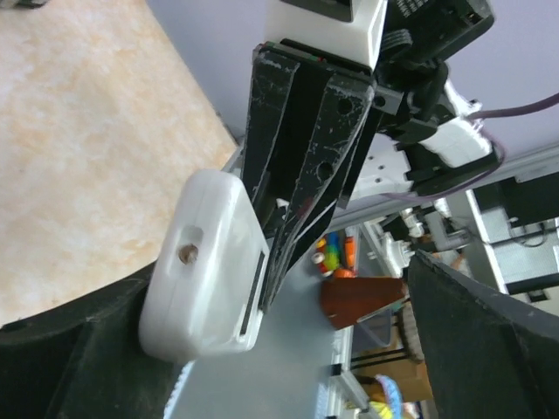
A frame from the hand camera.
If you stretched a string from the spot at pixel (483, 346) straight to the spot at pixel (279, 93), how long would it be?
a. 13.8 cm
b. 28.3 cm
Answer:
a.
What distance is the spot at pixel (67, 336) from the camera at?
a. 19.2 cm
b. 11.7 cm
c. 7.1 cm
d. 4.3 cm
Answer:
c.
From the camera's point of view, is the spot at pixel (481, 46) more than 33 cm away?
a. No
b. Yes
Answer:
b.
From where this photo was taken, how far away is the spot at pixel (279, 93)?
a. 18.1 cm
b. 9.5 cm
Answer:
a.
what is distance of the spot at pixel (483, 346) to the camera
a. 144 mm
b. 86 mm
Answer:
b.
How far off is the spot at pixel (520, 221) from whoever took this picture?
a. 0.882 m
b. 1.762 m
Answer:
a.
